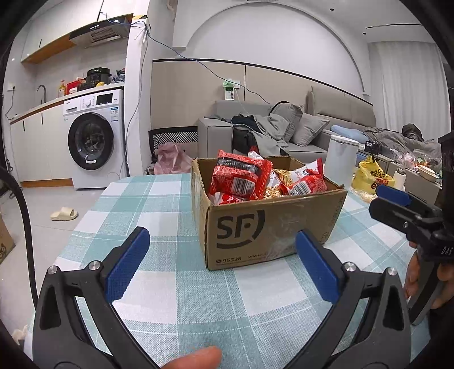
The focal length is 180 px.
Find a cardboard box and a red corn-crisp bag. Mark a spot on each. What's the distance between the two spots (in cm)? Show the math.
Cardboard box: at (248, 232), depth ≈ 18.2 cm
Red corn-crisp bag: at (238, 176), depth ≈ 20.2 cm
Difference across the image ≈ 6.2 cm
Depth difference = 20.2 − 18.2 = 2.0 cm
Total distance = √(difference across the image² + depth difference²) = √(6.2² + 2.0²) = 6.5 cm
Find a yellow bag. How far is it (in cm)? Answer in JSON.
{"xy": [369, 176], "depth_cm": 59.9}
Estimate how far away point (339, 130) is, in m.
1.785
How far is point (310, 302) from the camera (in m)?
0.147
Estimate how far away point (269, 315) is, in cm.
13.9
